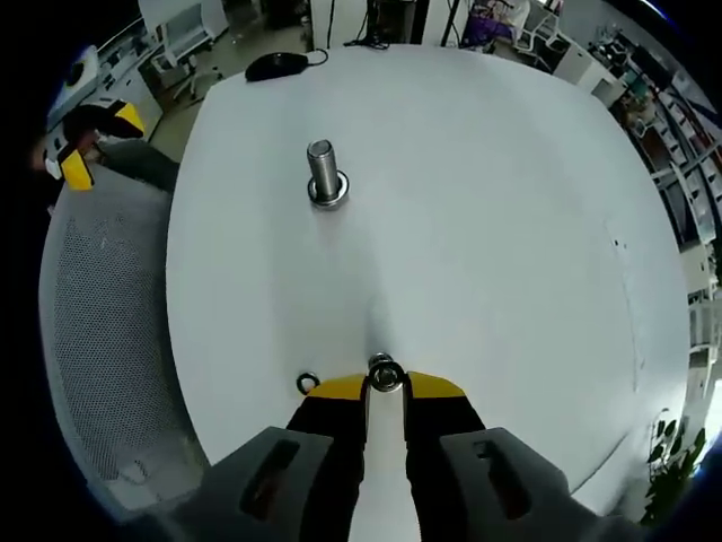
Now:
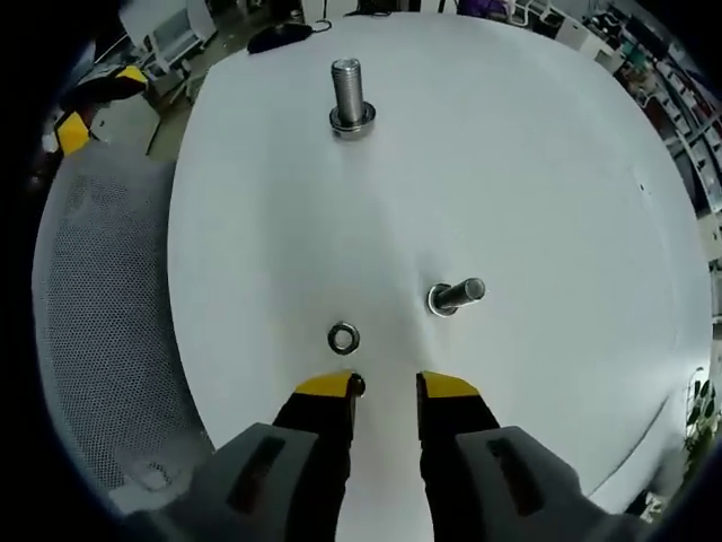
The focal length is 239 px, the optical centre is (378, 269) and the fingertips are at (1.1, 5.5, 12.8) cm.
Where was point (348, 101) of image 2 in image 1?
[323, 180]
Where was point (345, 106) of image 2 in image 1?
[321, 184]
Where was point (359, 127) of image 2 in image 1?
[333, 201]
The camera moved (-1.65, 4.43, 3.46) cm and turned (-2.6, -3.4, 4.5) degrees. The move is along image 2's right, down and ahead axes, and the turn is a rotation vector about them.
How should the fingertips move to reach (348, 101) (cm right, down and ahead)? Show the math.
Same point in image 1: (323, 180)
Lens distortion: too large to triangulate
Depth: about 13.7 cm
Right of the camera: about -2.2 cm
Down from the camera: about -11.9 cm
Offset = (right, down, depth) - fingertips = (-2.2, -11.9, 13.7) - (1.1, 5.5, 12.8) = (-3.3, -17.4, 0.9) cm
Between the fingers? no
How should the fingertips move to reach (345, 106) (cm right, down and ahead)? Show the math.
Same point in image 1: (321, 184)
Lens distortion: too large to triangulate
Depth: about 14.2 cm
Right of the camera: about -2.4 cm
Down from the camera: about -11.8 cm
Offset = (right, down, depth) - fingertips = (-2.4, -11.8, 14.2) - (1.1, 5.5, 12.8) = (-3.5, -17.3, 1.4) cm
Between the fingers? no
